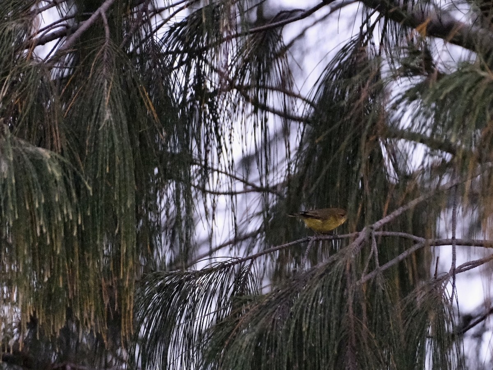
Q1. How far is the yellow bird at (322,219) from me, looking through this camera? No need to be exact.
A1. Somewhere near 184 centimeters.

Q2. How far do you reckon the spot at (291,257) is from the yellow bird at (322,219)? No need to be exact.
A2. It comes to 15 centimeters.

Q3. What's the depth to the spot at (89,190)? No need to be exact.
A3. The spot at (89,190) sits about 123 centimeters away.

